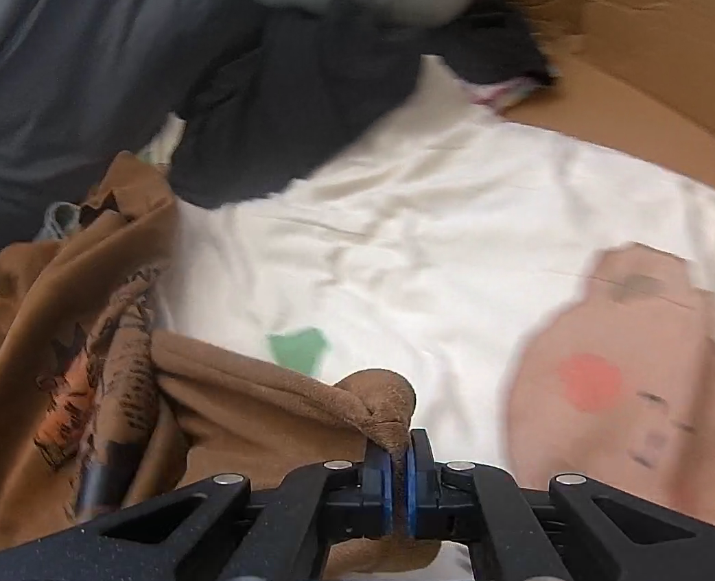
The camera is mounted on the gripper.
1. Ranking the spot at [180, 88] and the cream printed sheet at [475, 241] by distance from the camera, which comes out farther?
The spot at [180, 88] is deeper.
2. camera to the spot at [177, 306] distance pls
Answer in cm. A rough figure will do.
40 cm from the camera.
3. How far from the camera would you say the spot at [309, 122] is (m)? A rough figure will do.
I'd estimate 0.41 m.
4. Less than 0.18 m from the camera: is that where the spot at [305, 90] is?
no
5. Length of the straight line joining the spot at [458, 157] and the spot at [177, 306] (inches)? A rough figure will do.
Somewhere around 10 in.
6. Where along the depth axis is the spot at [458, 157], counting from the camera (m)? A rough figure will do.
0.39 m from the camera.
